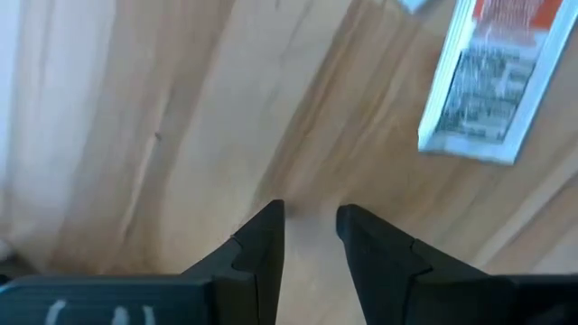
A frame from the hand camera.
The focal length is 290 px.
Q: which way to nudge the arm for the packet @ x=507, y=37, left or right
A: Right.
